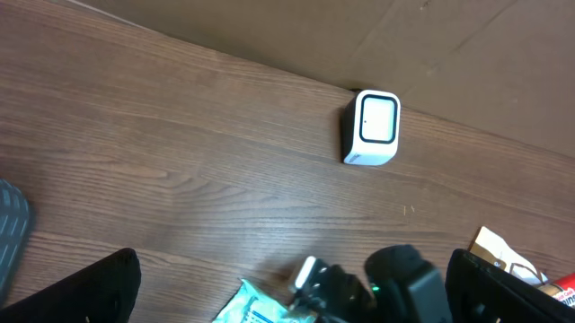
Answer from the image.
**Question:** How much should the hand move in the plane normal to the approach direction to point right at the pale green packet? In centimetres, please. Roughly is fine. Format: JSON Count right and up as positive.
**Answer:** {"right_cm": -6, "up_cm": -32}

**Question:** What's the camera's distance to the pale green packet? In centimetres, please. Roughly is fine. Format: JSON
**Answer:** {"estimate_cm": 45}

